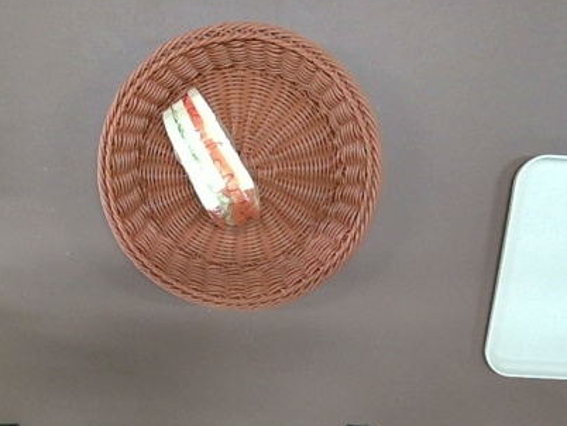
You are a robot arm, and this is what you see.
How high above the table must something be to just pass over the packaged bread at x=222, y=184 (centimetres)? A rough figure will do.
Approximately 12 cm.
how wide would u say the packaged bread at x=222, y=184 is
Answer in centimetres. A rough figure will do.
Approximately 5 cm.
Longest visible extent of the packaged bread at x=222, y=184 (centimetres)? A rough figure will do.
Approximately 15 cm.
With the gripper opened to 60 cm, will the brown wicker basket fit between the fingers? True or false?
True.
